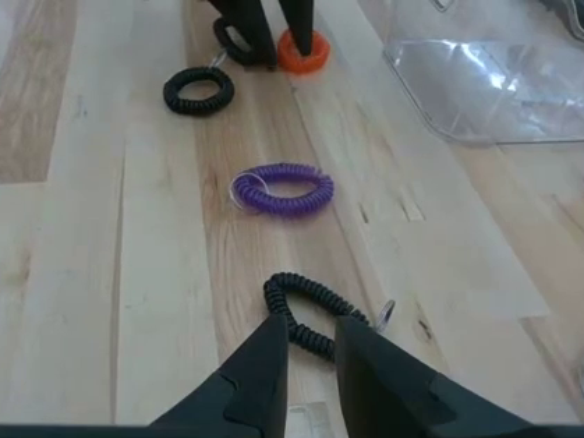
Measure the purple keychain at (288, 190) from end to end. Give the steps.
True size ≈ 6.0 cm
Edges: (230, 190), (333, 190)
Size in pixels = 333 − 230 = 103 px
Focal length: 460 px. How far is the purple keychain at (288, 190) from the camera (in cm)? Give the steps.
Distance from the camera = focal length × true size / size in pixels = 460 × 6.0 / 103 = 26.8 cm
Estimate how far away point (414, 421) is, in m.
0.062
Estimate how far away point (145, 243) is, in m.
0.237
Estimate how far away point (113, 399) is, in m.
0.185
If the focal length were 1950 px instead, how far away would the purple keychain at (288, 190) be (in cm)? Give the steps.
Distance from the camera = focal length × true size / size in pixels = 1950 × 6.0 / 103 = 113.6 cm
